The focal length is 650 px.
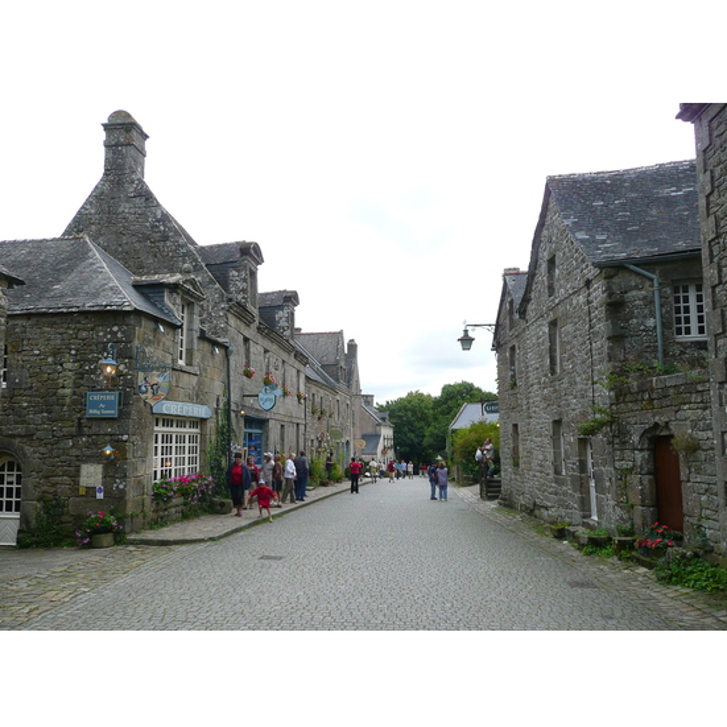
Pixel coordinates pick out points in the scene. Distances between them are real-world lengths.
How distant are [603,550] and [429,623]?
16.9 ft

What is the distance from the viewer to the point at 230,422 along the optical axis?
17047mm

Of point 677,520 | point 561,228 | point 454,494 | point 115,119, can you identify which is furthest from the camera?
point 454,494

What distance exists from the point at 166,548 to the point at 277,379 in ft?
40.0

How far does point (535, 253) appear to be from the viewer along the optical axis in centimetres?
1561

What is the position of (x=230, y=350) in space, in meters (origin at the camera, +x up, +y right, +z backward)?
(0.35, -3.50, -16.98)

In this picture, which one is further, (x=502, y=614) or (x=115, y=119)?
(x=115, y=119)

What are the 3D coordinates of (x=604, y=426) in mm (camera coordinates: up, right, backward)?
(-1060, 4038, -10869)

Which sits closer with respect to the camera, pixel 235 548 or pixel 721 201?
pixel 721 201

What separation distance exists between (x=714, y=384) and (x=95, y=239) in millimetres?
14396

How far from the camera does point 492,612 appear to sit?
21.1 feet

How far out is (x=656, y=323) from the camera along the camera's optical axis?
35.5 ft

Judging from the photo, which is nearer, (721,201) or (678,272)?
(721,201)

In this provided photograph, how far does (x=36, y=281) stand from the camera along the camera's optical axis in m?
12.6

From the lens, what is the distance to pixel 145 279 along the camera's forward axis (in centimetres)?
1350

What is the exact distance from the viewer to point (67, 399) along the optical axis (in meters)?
11.6

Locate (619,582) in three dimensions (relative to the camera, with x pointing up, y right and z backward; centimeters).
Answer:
(-274, 320, -812)

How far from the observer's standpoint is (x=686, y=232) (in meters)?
11.5

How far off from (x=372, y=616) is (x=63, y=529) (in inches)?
290

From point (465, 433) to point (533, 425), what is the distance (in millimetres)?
17737

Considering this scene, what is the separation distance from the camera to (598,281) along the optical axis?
1145cm

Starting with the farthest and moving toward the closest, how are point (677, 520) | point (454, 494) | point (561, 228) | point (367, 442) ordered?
point (367, 442)
point (454, 494)
point (561, 228)
point (677, 520)

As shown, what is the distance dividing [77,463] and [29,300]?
319cm
